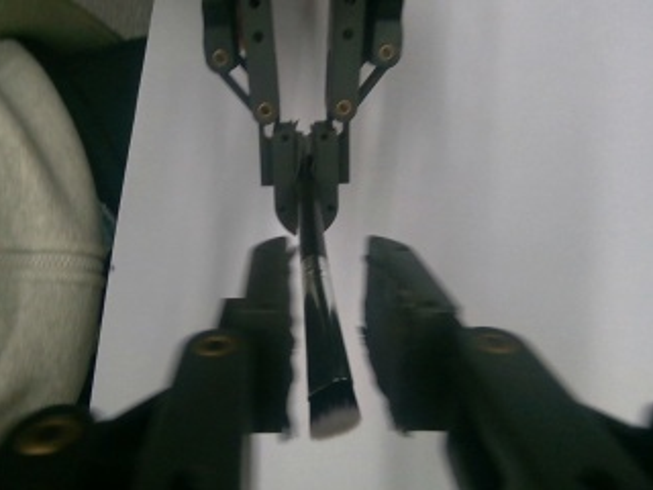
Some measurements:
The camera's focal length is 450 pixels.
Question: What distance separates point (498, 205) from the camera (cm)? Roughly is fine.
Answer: 25 cm

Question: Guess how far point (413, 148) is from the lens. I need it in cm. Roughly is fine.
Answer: 25 cm

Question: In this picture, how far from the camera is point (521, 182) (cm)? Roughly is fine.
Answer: 25 cm

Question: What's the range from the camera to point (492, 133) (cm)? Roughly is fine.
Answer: 25 cm

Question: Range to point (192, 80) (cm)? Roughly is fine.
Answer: 26 cm

